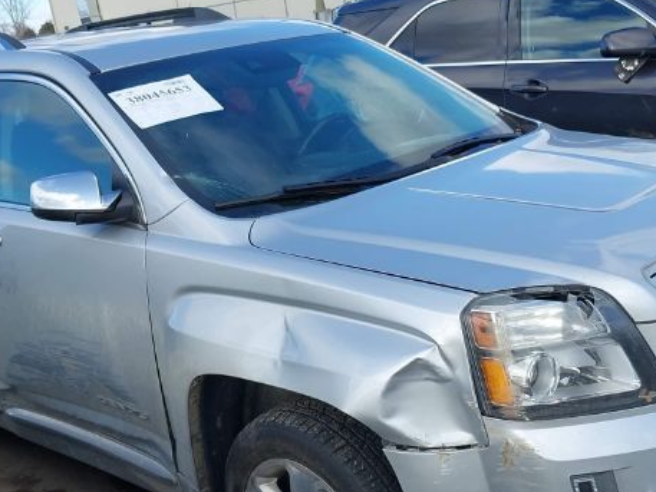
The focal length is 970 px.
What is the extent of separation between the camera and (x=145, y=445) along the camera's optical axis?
310cm

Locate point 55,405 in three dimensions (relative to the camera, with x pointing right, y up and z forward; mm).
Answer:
(-975, -571, 3483)

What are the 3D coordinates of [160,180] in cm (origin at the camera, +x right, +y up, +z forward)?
(-50, 20, 294)

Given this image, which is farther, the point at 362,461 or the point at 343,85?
the point at 343,85

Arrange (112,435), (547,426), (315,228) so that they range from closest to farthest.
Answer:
1. (547,426)
2. (315,228)
3. (112,435)

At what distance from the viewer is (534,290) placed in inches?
86.9

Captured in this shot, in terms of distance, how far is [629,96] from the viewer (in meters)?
5.40

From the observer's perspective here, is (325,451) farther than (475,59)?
No

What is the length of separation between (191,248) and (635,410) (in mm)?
1295

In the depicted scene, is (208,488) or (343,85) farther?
(343,85)

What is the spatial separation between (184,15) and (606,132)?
251 cm

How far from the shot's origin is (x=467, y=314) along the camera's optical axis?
86.1 inches

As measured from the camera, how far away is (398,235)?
8.27 feet

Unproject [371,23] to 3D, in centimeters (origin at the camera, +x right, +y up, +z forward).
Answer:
(30, 151, 669)

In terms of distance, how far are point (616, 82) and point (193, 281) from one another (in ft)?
11.6

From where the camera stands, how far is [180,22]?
14.5 feet

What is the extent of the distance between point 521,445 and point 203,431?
42.8 inches

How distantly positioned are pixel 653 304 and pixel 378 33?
4.69m

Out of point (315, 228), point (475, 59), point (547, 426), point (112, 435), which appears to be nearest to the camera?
point (547, 426)

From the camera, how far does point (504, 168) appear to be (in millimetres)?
3034

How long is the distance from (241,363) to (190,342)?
0.74 feet

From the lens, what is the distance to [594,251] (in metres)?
2.31

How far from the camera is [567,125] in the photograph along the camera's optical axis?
568cm
